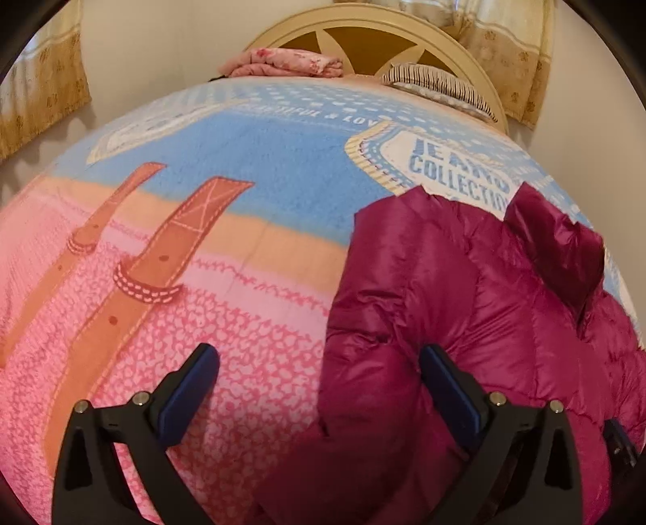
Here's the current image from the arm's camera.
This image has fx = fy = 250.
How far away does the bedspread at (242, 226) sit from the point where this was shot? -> 16.0 centimetres
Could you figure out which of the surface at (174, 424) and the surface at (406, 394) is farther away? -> The surface at (406, 394)
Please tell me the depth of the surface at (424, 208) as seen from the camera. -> 13.2 centimetres
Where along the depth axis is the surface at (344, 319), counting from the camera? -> 10.6 centimetres
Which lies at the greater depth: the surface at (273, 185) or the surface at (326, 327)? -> The surface at (273, 185)
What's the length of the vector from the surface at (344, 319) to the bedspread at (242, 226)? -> 9.8 centimetres
